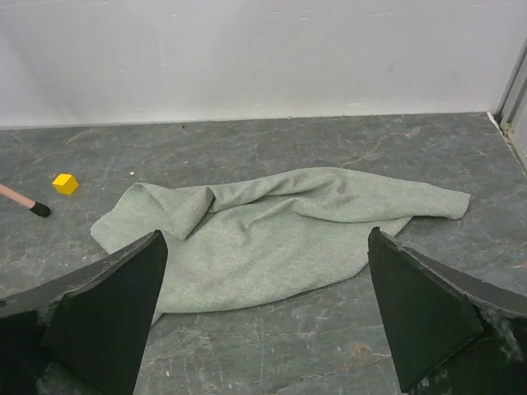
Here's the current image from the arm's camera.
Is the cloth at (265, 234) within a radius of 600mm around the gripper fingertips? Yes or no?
yes
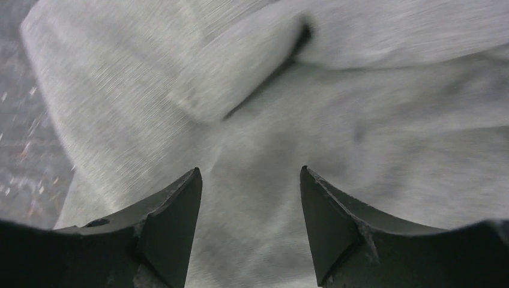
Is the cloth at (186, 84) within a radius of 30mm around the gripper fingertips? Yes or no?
no
